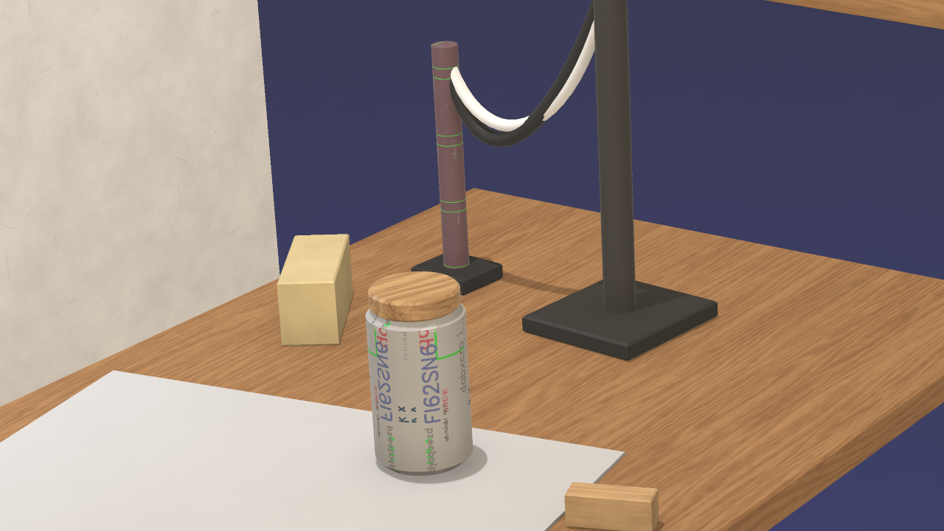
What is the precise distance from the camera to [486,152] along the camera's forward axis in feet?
15.43

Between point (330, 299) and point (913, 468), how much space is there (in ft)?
4.84

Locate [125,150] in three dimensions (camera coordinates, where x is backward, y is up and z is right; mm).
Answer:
(-2425, 111, -334)

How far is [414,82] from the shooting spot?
517.4 centimetres

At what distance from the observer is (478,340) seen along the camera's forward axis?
2.05 m

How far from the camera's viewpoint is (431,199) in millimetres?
4460

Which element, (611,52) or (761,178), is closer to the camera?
(611,52)

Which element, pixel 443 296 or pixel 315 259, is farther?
pixel 315 259

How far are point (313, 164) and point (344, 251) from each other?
8.498 feet

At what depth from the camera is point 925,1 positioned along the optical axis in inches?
211.22

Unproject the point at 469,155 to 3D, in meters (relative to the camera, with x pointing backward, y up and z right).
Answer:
(-4.687, 0.204, -0.005)

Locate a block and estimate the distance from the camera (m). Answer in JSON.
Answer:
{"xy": [611, 507], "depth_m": 1.706}

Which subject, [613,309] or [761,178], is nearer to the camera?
[613,309]

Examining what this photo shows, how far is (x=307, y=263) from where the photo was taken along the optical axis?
81.85 inches

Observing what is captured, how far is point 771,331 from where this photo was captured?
6.684ft

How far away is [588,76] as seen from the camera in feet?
16.90

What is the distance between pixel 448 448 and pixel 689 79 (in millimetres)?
3367

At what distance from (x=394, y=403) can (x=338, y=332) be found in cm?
28.2
